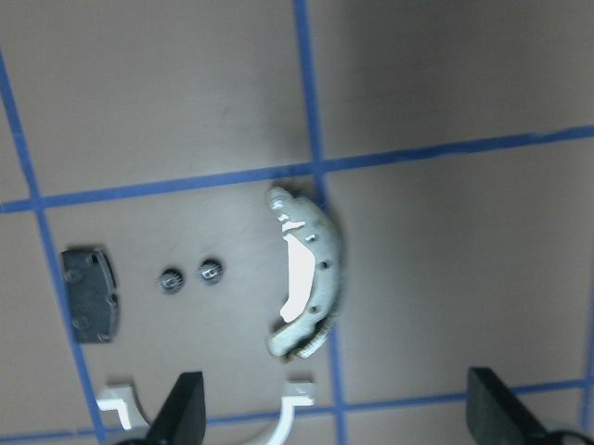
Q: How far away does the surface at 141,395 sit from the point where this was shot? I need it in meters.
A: 0.419 meters
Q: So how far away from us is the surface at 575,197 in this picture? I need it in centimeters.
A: 36.1 centimeters
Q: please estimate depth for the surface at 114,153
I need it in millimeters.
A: 354 millimeters
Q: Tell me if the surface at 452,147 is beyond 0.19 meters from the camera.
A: yes
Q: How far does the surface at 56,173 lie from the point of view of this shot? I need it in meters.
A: 0.359 meters
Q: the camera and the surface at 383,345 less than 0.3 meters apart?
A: no
